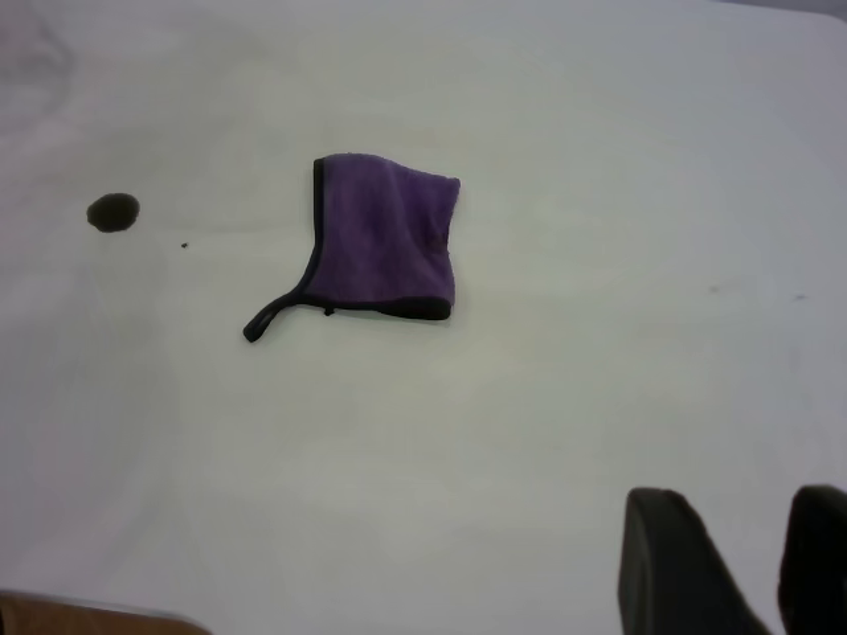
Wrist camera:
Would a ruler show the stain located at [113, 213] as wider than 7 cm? No
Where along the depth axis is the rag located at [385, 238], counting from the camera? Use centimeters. 56.9 cm or so.
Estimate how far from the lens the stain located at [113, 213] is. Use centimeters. That's 58.5 cm.
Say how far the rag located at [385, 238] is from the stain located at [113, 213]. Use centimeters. Roughly 19.9 cm in a straight line.
